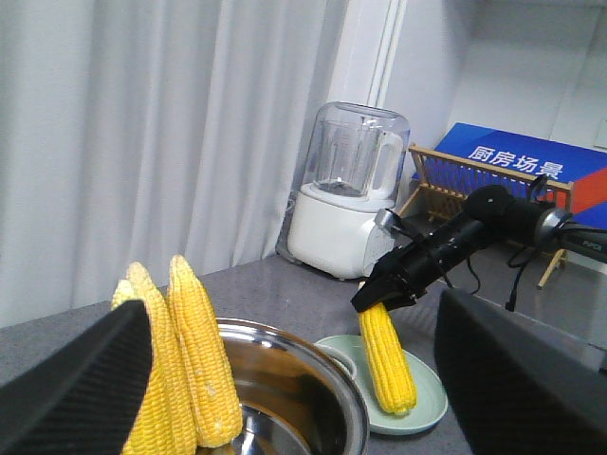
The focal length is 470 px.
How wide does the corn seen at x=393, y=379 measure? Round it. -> Around 5 cm.
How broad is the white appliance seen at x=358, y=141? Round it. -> Around 21 cm.
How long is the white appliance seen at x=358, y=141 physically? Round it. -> Around 37 cm.
